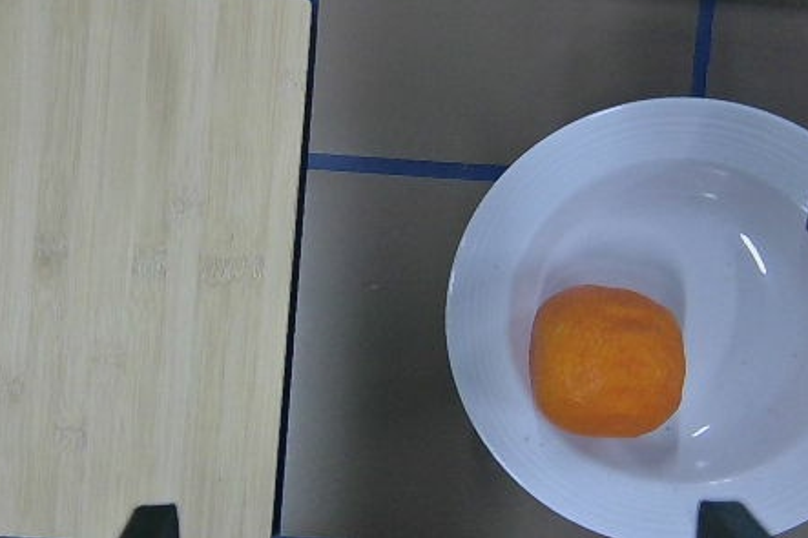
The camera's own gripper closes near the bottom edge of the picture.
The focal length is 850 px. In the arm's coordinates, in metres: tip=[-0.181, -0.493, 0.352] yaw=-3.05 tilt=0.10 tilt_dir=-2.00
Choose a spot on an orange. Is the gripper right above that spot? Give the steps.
Orange: pixel (604, 345)
Going straight down, the gripper lands at: (359, 303)
Gap right in the picture ≈ 0.134 m
Gap up in the picture ≈ -0.020 m
Picture right, in the arm's axes = (cos(yaw), sin(yaw)) = (cos(-3.05), sin(-3.05)) = (-0.996, -0.091)
Picture up, in the arm's axes = (-sin(yaw), cos(yaw)) = (0.091, -0.996)
Move = gap right * picture right + gap up * picture up = 0.134 * (-0.996, -0.091) + (-0.020) * (0.091, -0.996) = (-0.135, 0.008) m
Target = tip + move = (-0.181, -0.493) + (-0.135, 0.008) = (-0.316, -0.485) m
Length of the move = sqrt((-0.135)^2 + 0.008^2) = 0.135 m
Lined up (within 0.02 m)? 0.135 >= 0.02, so no
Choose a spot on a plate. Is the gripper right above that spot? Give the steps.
Plate: pixel (673, 199)
Going straight down, the gripper lands at: (359, 303)
Gap right in the picture ≈ 0.184 m
Gap up in the picture ≈ 0.059 m
Picture right, in the arm's axes = (cos(yaw), sin(yaw)) = (cos(-3.05), sin(-3.05)) = (-0.996, -0.091)
Picture up, in the arm's axes = (-sin(yaw), cos(yaw)) = (0.091, -0.996)
Move = gap right * picture right + gap up * picture up = 0.184 * (-0.996, -0.091) + 0.059 * (0.091, -0.996) = (-0.178, -0.076) m
Target = tip + move = (-0.181, -0.493) + (-0.178, -0.076) = (-0.359, -0.569) m
Length of the move = sqrt((-0.178)^2 + (-0.076)^2) = 0.194 m
Lined up (within 0.02 m)? 0.194 >= 0.02, so no
